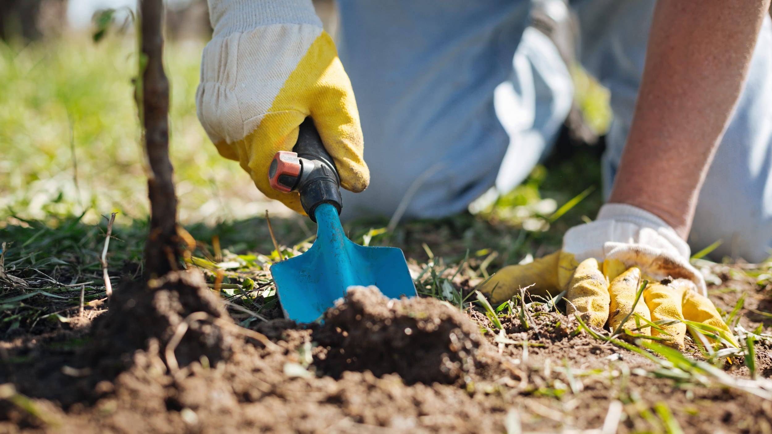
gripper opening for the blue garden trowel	85 millimeters
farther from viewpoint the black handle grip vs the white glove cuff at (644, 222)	the white glove cuff
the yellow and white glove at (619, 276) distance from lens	525 millimeters
